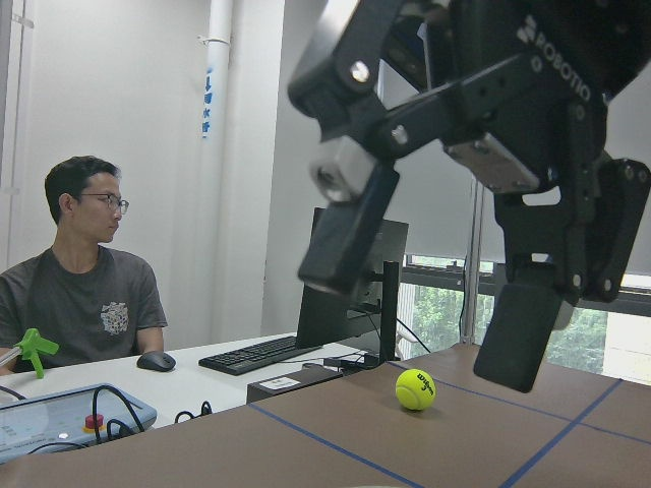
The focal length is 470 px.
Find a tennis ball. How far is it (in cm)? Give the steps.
Position in the image: (414, 385)
Edge pixels: (416, 369), (416, 410)
Apparent size = 410 - 369 = 41 px
Physical size ~ 6.7 cm
Distance from the camera = focal length * physical size / apparent size = 470 * 6.7 / 41 = 76.8 cm
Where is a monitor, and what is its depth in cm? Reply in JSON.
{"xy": [331, 317], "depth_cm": 113.0}
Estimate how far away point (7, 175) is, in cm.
198.0
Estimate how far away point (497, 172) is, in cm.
16.7
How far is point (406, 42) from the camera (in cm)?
16.4
